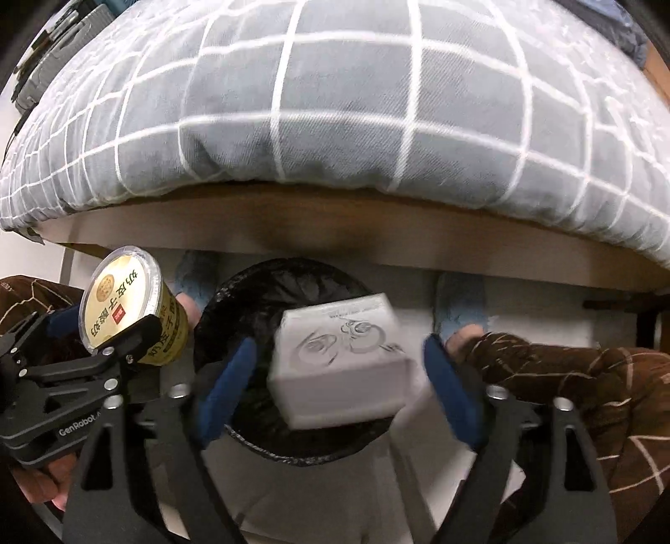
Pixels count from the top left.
Quick one: depth of pixel (129, 332)? I need it in cm. Round it.

10 cm or so.

Quick one: depth of pixel (344, 224)? I need it in cm. Round it.

20 cm or so.

Quick one: depth of pixel (489, 180)? I need it in cm. Round it.

9 cm or so.

Quick one: depth of pixel (151, 132)? I need it in cm. Round it.

8 cm or so.

Quick one: depth of pixel (161, 307)? I need it in cm. Round it.

14 cm or so.

Quick one: depth of pixel (204, 273)? I need it in cm. Round it.

54 cm or so.

What is the depth value of pixel (483, 212)? I need it in cm. Round it.

Roughly 14 cm from the viewpoint.

